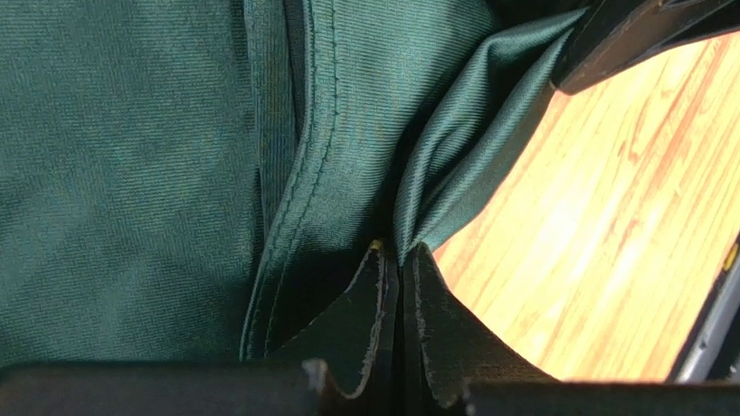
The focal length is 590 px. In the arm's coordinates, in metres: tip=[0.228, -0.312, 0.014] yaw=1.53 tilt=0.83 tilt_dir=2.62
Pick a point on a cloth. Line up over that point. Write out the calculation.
Cloth: at (184, 61)
Where the gripper would land: (382, 247)
Offset right in the picture ≈ -0.049 m
Offset up in the picture ≈ 0.047 m
Picture right, in the arm's axes = (cos(yaw), sin(yaw)) = (cos(1.53), sin(1.53)) = (0.041, 0.999)
Picture up, in the arm's axes = (-sin(yaw), cos(yaw)) = (-0.999, 0.041)
Move = offset right · picture right + offset up · picture up = -0.049 · (0.041, 0.999) + 0.047 · (-0.999, 0.041) = (-0.049, -0.047) m
New position = tip + move = (0.228, -0.312) + (-0.049, -0.047) = (0.179, -0.359) m
Distance to move = √((-0.049)² + (-0.047)²) = 0.068 m
Lined up before the move (within 0.02 m)? 0.068 ≥ 0.02, so no
